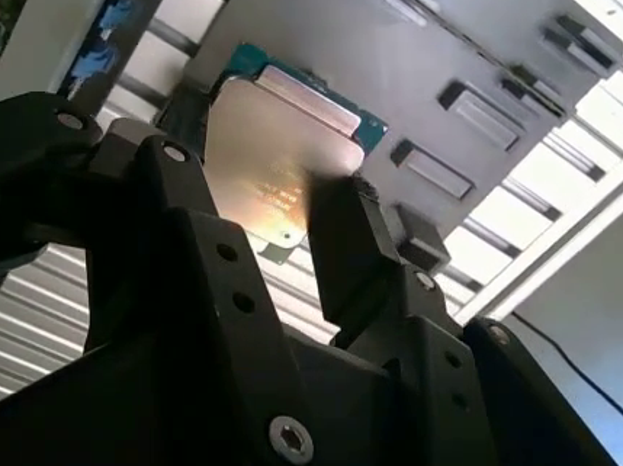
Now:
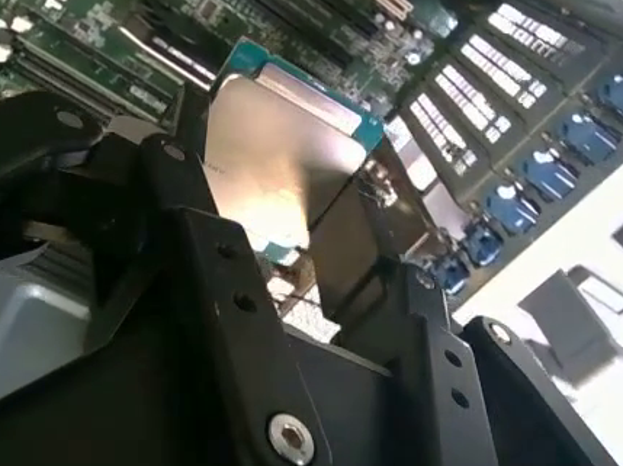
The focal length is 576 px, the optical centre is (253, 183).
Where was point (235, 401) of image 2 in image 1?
on the gripper
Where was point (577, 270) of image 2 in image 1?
[401, 143]
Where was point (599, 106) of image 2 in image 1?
out of view
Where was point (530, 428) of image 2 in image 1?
on the gripper
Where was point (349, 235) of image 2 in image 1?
moved
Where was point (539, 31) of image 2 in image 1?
out of view
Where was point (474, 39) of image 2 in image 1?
out of view
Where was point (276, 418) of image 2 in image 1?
on the gripper
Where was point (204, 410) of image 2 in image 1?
on the gripper
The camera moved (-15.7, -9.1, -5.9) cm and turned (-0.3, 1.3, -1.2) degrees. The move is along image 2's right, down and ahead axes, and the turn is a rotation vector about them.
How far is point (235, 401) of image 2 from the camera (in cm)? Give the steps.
Same point in image 1: it moves with the camera, so can't triangulate
Depth ≈ 6.3 cm
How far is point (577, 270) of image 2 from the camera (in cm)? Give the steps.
Same point in image 1: (401, 143)
Lens distortion: small
Corrected for the turn = (401, 143) rotated by (0.3, -1.3, 1.2) degrees = (388, 143)
Disparity in x = 388 − 577 = -189 px
Pixels from centre = 388 − 253 = 135 px
Depth = (focal length × move right − pixels from centre × move ahead) / disparity = (576 × (-15.7) − 135 × (-5.9)) / (-189) = (-9043.2 − (-796.5)) / (-189) = -8246.7 / (-189) = 43.6 cm
